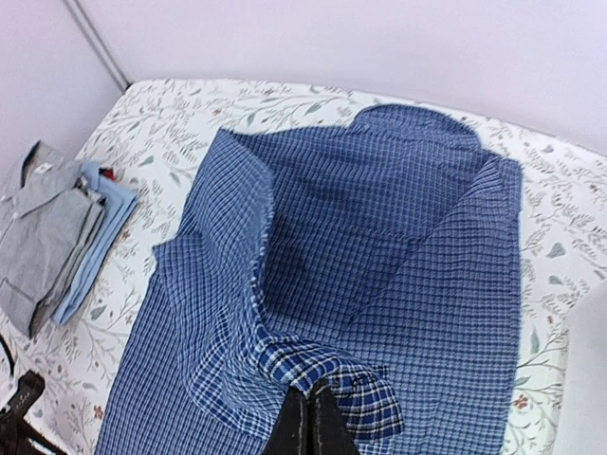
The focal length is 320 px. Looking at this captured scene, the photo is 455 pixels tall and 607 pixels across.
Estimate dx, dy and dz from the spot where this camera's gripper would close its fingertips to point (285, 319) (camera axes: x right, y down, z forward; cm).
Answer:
(-2.1, 4.3, 22.5)

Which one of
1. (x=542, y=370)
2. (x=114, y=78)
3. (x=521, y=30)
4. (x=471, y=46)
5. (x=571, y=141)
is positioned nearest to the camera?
(x=542, y=370)

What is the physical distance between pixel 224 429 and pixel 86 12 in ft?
2.550

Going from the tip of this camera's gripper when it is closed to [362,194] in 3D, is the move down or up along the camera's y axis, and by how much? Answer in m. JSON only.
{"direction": "up", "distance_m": 0.088}

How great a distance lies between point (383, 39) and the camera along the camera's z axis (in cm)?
39.3

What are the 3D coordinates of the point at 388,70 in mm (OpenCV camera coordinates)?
(125, -233, 437)

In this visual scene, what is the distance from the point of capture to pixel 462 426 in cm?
24.2

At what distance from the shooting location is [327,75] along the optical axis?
0.487m

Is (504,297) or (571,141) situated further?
(571,141)

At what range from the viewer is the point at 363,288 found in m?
0.331

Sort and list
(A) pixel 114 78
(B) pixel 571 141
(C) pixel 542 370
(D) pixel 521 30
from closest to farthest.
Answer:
(C) pixel 542 370
(D) pixel 521 30
(B) pixel 571 141
(A) pixel 114 78

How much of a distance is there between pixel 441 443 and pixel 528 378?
0.377 feet

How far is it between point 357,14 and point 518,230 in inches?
13.63

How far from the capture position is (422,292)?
0.302 metres

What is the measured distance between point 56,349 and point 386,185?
51.1 cm

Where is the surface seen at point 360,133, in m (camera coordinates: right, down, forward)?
(0.072, -0.120, 0.402)

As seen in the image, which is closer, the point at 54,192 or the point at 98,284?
the point at 54,192

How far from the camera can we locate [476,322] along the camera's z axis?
0.286 metres

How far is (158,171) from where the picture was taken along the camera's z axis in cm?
46.6

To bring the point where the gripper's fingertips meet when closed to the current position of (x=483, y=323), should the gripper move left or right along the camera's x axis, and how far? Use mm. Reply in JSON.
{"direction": "right", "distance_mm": 178}

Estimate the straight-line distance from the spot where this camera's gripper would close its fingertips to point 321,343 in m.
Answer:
0.226

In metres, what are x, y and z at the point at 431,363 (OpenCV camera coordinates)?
(0.120, 0.131, 0.274)

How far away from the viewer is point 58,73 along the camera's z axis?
481mm

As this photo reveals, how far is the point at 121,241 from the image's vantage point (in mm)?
415

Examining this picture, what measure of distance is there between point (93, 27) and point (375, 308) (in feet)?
2.482

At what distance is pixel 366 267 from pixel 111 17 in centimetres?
66.4
